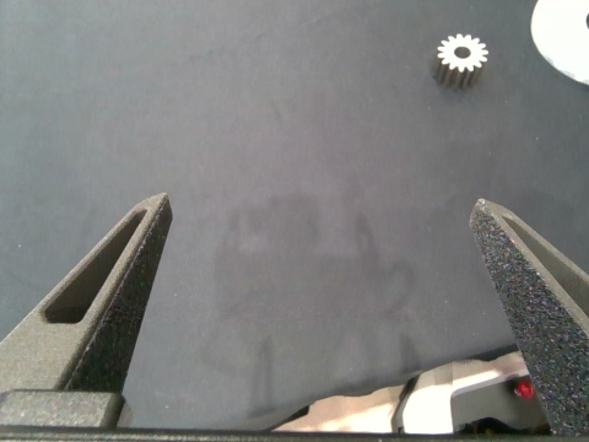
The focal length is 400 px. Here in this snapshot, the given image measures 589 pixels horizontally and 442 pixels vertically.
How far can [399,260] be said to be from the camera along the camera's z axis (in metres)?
0.315

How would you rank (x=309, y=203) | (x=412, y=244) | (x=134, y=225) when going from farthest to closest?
(x=309, y=203), (x=412, y=244), (x=134, y=225)

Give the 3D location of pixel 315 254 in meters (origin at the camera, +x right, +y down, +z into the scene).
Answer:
(0.017, 0.027, 0.323)

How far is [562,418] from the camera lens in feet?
0.271

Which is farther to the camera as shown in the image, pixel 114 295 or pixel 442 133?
pixel 442 133

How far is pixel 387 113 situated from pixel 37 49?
0.390 metres

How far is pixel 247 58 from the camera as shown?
0.404 meters

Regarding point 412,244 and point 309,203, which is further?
point 309,203

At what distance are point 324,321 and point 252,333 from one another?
5.6 centimetres

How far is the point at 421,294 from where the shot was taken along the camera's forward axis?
0.305 meters

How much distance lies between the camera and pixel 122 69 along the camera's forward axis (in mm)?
414

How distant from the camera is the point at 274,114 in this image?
376 mm

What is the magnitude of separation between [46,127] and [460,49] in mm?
406

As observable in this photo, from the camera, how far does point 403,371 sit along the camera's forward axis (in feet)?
0.940

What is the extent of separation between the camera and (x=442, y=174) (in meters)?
0.338

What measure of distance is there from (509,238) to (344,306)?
0.212 m

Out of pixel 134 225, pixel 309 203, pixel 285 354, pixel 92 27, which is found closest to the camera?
pixel 134 225

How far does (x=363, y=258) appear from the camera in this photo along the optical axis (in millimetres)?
319

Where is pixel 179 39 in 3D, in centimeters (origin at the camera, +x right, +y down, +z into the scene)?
(-12.3, -19.4, 42.2)

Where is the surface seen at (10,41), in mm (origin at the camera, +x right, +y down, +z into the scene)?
(-325, -206, 445)

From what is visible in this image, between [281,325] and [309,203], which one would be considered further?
[309,203]

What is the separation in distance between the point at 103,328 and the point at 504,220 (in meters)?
0.105

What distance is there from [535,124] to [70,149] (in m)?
0.430
